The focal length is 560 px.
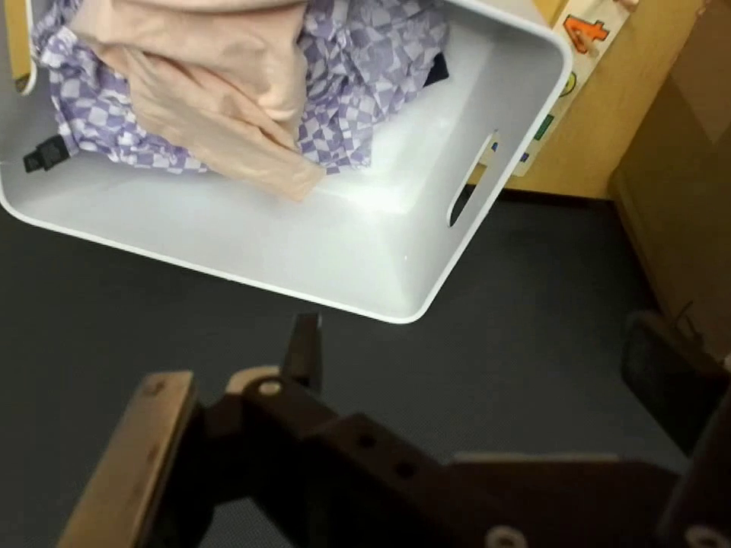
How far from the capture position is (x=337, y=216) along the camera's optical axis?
59.0cm

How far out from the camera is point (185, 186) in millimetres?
550

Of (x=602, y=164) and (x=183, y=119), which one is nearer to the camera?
(x=183, y=119)

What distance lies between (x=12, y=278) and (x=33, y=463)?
0.184m

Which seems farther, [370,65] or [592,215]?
[592,215]

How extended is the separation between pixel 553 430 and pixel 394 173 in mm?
302

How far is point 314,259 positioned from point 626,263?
12.20 inches

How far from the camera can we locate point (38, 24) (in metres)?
0.431

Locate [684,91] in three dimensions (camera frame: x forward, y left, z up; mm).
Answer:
(472, -273, 156)

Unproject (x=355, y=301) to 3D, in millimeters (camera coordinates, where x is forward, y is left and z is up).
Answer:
(512, 9, -26)

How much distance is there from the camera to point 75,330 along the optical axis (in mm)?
485

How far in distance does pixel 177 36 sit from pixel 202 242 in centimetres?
20.0

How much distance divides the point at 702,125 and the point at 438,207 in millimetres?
225

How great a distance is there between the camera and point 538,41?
0.387m

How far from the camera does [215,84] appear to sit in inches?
15.15

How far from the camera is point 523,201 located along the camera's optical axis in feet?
1.964

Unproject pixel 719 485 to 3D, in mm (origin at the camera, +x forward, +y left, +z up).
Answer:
(78, -50, -30)

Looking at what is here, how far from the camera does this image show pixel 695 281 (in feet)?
1.361

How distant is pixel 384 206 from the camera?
614 millimetres

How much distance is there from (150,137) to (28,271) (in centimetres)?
17.0

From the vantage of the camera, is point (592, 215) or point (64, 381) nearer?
point (64, 381)
